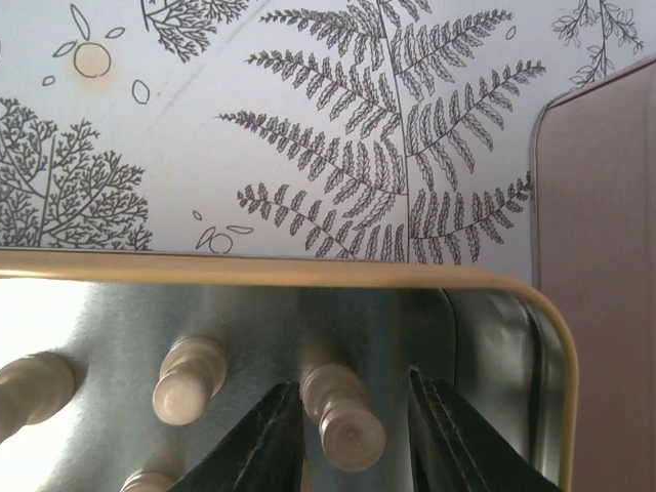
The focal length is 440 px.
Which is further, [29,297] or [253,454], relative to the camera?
[29,297]

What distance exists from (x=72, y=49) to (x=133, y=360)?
81 millimetres

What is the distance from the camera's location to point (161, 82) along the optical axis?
0.394 ft

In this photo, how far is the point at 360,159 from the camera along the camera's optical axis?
12.9 cm

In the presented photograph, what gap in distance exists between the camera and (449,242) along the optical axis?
13.4cm

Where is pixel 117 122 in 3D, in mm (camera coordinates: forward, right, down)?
(118, -55, -32)

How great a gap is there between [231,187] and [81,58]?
4.9cm

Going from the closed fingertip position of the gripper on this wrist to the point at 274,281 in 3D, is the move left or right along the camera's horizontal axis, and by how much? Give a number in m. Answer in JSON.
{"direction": "left", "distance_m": 0.016}

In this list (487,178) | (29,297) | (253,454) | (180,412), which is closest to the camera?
(253,454)

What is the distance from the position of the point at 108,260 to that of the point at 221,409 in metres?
0.067

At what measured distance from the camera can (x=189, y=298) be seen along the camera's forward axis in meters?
0.118

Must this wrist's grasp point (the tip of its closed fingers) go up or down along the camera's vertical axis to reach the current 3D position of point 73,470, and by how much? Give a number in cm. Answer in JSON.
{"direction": "down", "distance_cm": 2.2}

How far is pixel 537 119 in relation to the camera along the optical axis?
0.138 m

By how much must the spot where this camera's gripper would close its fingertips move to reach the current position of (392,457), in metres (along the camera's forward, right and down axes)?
(0.033, 0.011, 0.028)

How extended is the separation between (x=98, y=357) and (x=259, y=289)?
0.143ft

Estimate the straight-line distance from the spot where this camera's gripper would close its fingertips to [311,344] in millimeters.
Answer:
32

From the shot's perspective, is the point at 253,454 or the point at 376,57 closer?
the point at 253,454

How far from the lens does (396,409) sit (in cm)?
12.8

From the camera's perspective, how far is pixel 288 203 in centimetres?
12.6

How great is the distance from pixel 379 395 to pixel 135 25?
0.121 meters

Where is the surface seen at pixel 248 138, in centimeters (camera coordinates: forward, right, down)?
(12.4, -2.2, -3.0)

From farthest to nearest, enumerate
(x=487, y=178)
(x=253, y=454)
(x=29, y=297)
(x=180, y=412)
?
(x=487, y=178) → (x=29, y=297) → (x=180, y=412) → (x=253, y=454)

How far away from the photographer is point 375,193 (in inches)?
5.11

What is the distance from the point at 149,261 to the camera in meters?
0.069

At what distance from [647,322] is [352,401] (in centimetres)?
7.1

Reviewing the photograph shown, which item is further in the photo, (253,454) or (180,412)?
(180,412)

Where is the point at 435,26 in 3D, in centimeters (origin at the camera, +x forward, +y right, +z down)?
(13.3, 3.3, -6.7)
